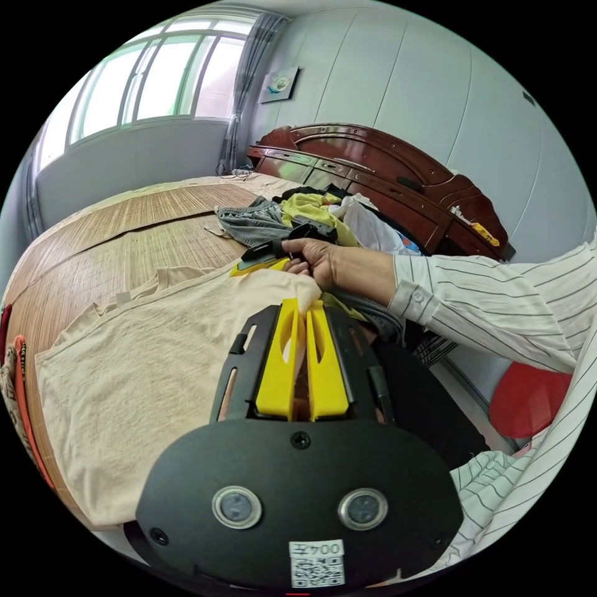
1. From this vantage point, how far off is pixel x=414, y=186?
82.2 cm
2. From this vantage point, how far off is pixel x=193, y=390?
22.8 cm
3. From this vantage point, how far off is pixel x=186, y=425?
18.7 cm
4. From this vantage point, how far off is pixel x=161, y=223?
56.7 cm
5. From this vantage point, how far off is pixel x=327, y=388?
6.8 cm
